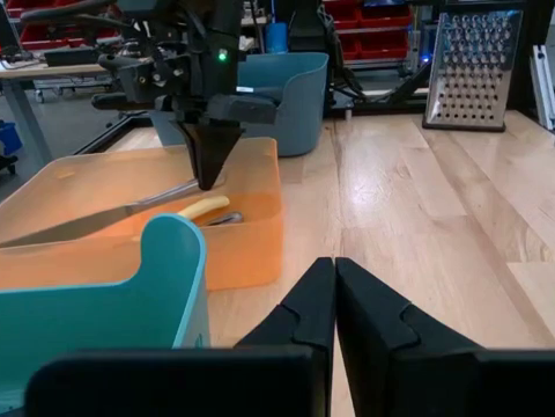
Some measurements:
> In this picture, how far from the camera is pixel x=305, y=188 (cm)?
48.3 cm
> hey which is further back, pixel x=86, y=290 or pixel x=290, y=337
pixel x=86, y=290
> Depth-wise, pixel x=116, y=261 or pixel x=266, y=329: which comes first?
pixel x=266, y=329
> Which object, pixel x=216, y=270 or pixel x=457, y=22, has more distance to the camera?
pixel x=457, y=22
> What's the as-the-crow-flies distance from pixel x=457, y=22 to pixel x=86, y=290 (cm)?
63.2 cm
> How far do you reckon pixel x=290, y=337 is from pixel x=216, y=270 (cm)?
25.6 cm
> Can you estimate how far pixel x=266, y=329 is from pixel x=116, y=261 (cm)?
23.6 cm
